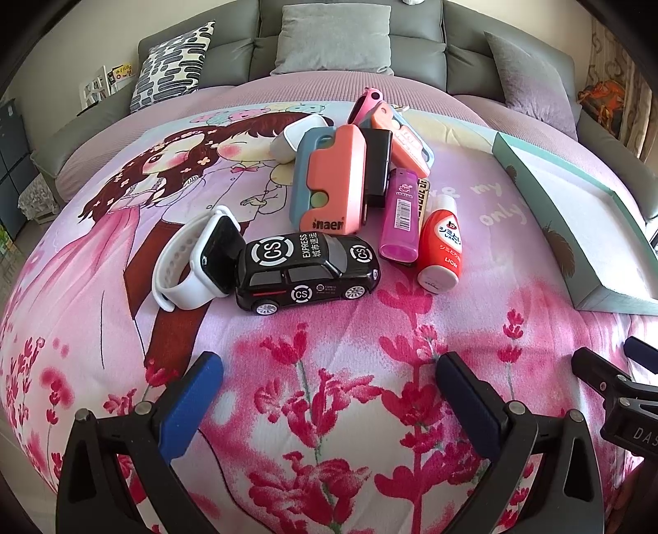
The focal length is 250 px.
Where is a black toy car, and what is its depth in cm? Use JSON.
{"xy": [302, 268], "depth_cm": 10.7}
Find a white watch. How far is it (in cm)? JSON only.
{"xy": [209, 243], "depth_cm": 11.0}
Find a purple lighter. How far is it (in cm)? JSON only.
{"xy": [398, 243], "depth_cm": 11.6}
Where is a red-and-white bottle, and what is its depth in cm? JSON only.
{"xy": [439, 245], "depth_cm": 12.3}
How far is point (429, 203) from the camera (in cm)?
17.3
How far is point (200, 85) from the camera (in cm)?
71.0
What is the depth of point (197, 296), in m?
0.114
